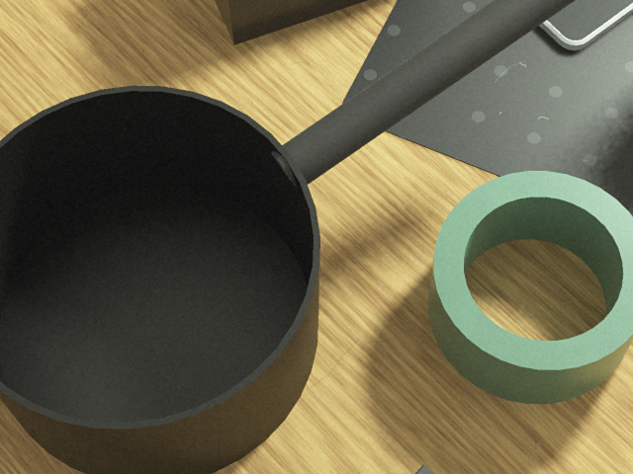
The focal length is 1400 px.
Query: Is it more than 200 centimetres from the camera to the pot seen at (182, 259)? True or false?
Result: False
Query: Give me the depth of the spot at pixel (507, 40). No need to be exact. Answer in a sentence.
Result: It's roughly 65 centimetres from the lens.
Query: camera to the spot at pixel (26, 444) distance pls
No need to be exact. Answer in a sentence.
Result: The spot at pixel (26, 444) sits about 68 centimetres away.
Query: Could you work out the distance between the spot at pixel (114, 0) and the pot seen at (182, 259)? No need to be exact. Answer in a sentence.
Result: I'd say 17 centimetres.
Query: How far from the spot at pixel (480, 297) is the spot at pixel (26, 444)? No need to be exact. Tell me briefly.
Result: Roughly 24 centimetres.
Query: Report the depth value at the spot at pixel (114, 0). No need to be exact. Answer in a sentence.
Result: The spot at pixel (114, 0) sits about 80 centimetres away.
